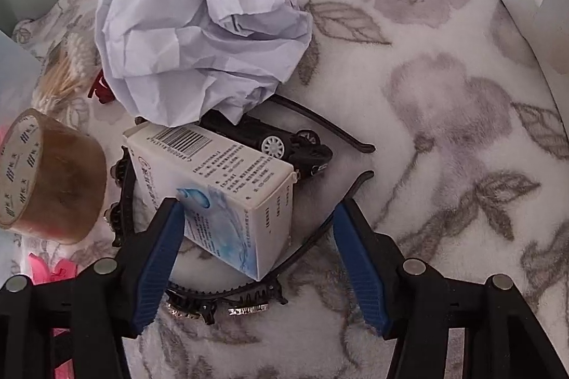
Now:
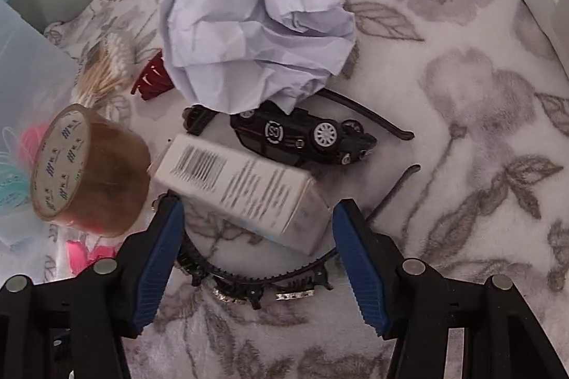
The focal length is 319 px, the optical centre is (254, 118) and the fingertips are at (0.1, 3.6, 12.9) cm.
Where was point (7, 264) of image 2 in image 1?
out of view
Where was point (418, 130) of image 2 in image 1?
[379, 142]
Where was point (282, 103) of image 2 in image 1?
[228, 112]
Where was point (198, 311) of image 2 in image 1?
[152, 324]
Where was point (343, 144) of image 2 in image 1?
[293, 159]
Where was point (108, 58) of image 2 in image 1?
[67, 60]
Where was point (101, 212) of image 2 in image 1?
[58, 220]
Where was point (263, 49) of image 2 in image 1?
[203, 56]
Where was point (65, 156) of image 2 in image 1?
[25, 160]
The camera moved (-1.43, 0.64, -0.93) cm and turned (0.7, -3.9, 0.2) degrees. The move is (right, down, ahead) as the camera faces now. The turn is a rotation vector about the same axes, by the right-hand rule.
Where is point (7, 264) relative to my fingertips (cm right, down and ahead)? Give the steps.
Same point in image 1: out of view, so can't triangulate
Estimated depth ≈ 19.6 cm
Right of the camera ≈ -22.0 cm
Down from the camera ≈ 13.0 cm
From the fingertips = (right, down, depth) − fingertips = (-22.0, 13.0, 19.6) − (0.1, 3.6, 12.9) = (-22.1, 9.4, 6.7) cm
Between the fingers? no
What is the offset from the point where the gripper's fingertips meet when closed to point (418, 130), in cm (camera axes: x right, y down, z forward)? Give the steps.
Same point in image 1: (379, 142)
Lens distortion: large, but it mostly cancels out here
Corrected for the turn = (379, 142) rotated by (-0.7, 3.9, -0.2) degrees = (405, 146)
Parallax in y = 146 − 130 = 16 px
Pixels from centre = 146 − 118 = 28 px
Depth = (focal length × move down − pixels from centre × move ahead) / parallax = (319 × 0.64 − 28 × (-0.93)) / 16 = (204.16 − (-26.04)) / 16 = 230.2 / 16 = 14.4 cm
Right of the camera ≈ 8.2 cm
Down from the camera ≈ 0.6 cm
From the fingertips = (right, down, depth) − fingertips = (8.2, 0.6, 14.4) − (0.1, 3.6, 12.9) = (8.1, -3.0, 1.5) cm
Between the fingers? no
